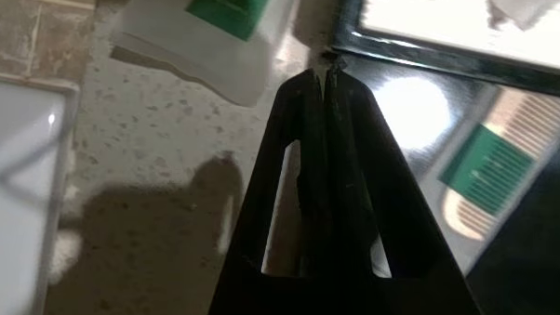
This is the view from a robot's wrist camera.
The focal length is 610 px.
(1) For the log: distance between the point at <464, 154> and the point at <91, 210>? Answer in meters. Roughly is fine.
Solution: Around 0.16m, point to point.
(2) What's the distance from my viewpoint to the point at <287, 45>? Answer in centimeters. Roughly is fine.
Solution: I'd estimate 26cm.
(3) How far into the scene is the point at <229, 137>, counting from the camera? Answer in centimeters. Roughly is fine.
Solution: About 27cm from the camera.
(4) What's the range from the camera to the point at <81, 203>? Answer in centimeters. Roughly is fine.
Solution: I'd estimate 27cm.
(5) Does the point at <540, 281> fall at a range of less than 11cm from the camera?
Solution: no
